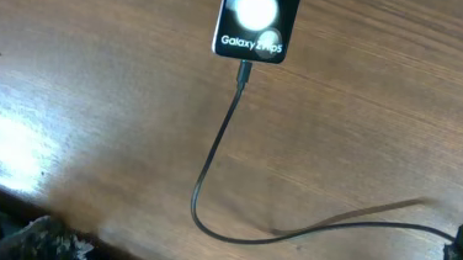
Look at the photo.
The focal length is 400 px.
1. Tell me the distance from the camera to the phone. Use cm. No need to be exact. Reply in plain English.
Measured from the camera, the phone is 33 centimetres away.
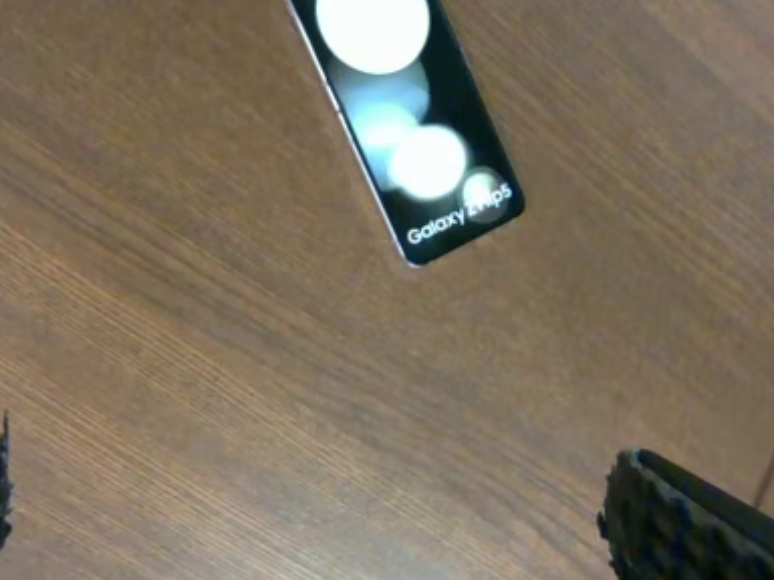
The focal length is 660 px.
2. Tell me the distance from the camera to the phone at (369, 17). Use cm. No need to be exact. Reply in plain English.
Measured from the camera, the phone is 31 centimetres away.
